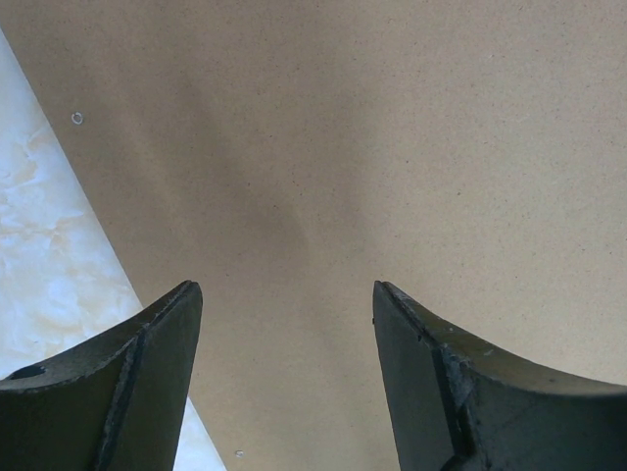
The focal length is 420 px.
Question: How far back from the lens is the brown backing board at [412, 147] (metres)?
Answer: roughly 0.183 metres

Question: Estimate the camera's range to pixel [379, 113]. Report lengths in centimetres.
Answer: roughly 17.6 centimetres

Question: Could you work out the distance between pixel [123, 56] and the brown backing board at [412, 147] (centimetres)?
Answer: roughly 12.3 centimetres

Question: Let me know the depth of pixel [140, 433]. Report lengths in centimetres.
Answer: roughly 8.6 centimetres

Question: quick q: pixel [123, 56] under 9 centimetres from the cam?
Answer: no

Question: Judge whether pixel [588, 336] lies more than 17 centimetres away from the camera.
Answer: yes

